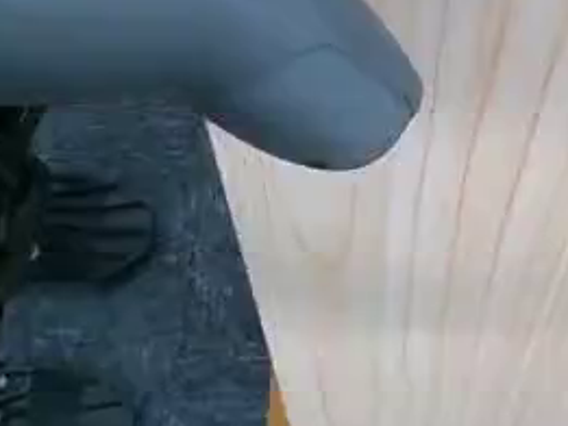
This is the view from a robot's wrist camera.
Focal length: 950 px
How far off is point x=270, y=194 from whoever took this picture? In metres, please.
Somewhere near 0.284 metres.
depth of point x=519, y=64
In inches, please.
That's 8.9 inches.
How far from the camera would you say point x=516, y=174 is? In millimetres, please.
The camera is 266 millimetres from point x=516, y=174.
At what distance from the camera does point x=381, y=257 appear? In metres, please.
It's roughly 0.315 metres from the lens.
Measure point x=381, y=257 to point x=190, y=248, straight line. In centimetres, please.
I get 56.1 centimetres.
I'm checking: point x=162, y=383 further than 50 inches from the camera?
No.
